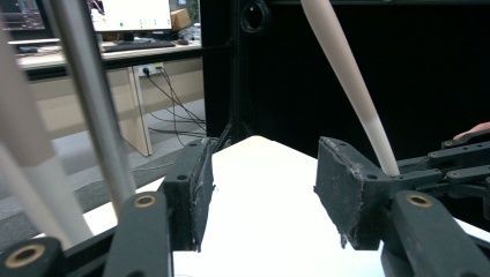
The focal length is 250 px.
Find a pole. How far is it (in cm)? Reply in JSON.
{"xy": [95, 109], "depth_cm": 14.2}
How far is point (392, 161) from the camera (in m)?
0.21
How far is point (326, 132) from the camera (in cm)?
129.4
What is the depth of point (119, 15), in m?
1.64
